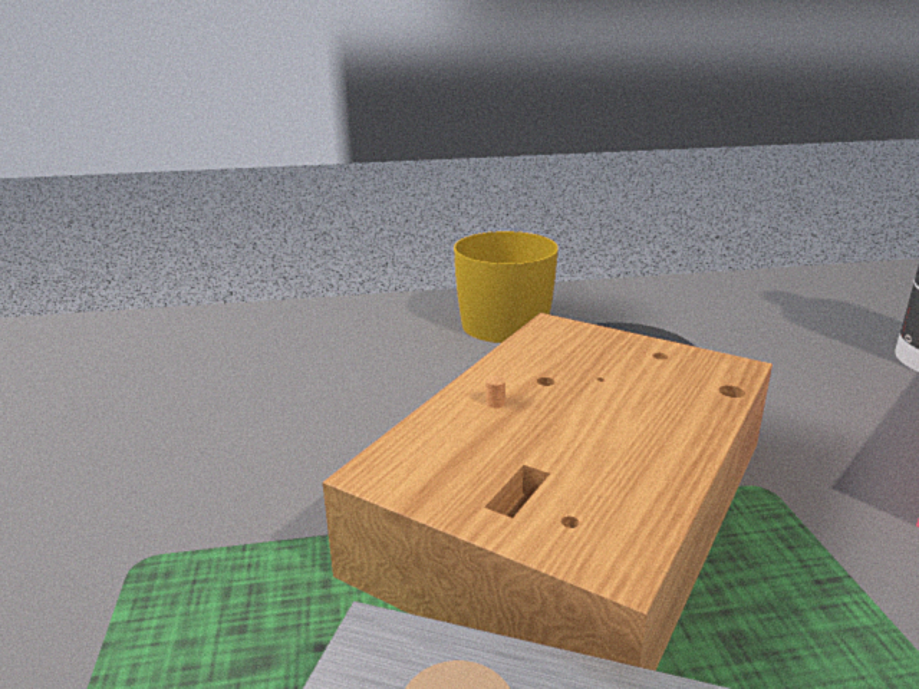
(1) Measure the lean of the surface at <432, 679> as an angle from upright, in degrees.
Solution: 90°
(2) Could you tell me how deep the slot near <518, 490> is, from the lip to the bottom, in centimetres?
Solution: 1.5cm
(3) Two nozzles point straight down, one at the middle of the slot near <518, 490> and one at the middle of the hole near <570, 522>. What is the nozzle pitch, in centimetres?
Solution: 2.7cm
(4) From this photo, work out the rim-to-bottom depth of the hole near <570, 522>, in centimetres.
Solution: 0.5cm
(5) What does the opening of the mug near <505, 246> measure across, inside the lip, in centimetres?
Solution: 7.6cm
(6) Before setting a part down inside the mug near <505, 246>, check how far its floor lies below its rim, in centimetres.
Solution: 5.6cm
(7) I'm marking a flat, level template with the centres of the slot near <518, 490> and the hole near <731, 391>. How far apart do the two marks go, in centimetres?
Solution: 13.9cm
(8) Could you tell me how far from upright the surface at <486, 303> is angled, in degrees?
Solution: 5°
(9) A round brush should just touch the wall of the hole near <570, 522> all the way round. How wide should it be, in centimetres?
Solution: 0.7cm
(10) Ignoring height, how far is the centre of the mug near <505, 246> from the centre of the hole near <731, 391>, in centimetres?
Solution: 22.7cm
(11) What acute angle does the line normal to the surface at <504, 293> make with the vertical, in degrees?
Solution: 86°
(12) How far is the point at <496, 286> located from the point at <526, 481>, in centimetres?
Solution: 22.7cm
